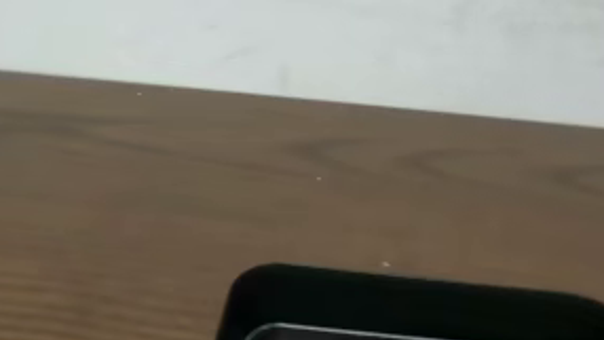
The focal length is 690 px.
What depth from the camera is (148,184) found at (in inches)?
18.89

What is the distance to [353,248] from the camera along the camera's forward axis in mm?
426

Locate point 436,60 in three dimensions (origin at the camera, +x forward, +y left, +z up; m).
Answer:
(0.610, -0.119, 0.096)

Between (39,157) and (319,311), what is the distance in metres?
0.267

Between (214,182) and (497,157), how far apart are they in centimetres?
23.2

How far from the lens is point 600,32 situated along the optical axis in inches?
23.13

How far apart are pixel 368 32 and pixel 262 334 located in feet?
1.109

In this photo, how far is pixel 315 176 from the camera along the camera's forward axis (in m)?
0.505

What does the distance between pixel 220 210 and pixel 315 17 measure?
8.91 inches

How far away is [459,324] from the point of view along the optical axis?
1.132ft

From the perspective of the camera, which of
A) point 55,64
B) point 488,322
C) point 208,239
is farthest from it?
point 55,64

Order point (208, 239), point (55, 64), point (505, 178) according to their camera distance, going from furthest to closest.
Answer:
point (55, 64) → point (505, 178) → point (208, 239)

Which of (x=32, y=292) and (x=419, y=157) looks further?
(x=419, y=157)

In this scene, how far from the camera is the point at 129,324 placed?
351mm

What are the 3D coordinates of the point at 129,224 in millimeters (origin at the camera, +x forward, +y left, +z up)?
(432, 108, -35)

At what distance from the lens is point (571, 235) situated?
45.7 centimetres

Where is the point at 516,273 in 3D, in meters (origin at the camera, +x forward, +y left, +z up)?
(0.412, -0.130, -0.063)

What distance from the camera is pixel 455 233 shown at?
0.450 metres

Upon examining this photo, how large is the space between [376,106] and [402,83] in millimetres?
31

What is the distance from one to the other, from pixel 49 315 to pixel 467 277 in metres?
0.236

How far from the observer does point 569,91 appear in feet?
2.009

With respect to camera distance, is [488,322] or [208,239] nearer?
[488,322]

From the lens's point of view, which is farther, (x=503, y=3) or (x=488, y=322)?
(x=503, y=3)
